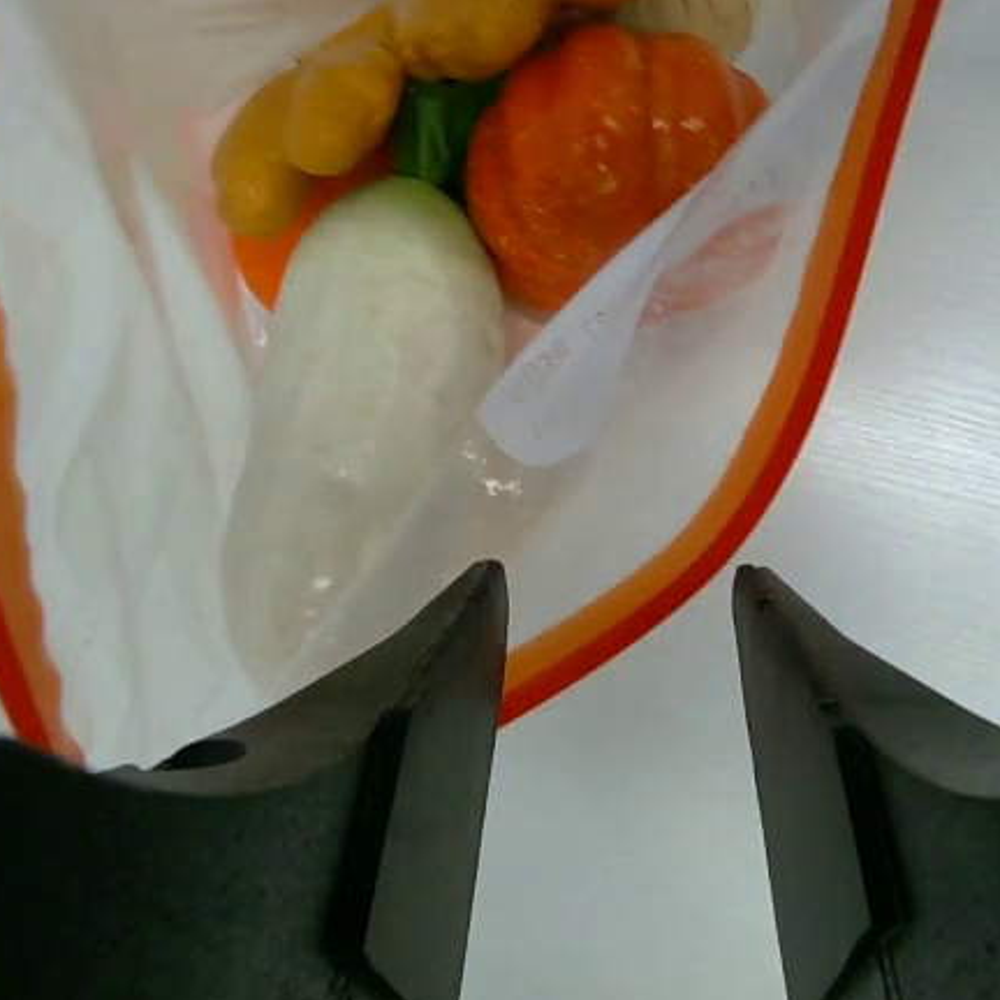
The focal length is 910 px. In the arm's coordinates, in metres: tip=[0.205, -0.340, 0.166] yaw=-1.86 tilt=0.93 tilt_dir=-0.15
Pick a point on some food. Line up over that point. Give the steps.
Food: at (605, 123)
Spot straight below the gripper: (714, 549)
Error right in the image ≈ -0.019 m
Error up in the image ≈ 0.106 m
Image right, in the arm's axes = (cos(yaw), sin(yaw)) = (cos(-1.86), sin(-1.86)) = (-0.285, -0.958)
Image up, in the arm's axes = (-sin(yaw), cos(yaw)) = (0.958, -0.285)
Move = error right * image right + error up * image up = -0.019 * (-0.285, -0.958) + 0.106 * (0.958, -0.285) = (0.107, -0.012) m
New position = tip + move = (0.205, -0.340) + (0.107, -0.012) = (0.312, -0.352) m
Length of the move = sqrt(0.107^2 + (-0.012)^2) = 0.108 m
Lined up to begin with (within 0.02 m)? 0.108 >= 0.02, so no
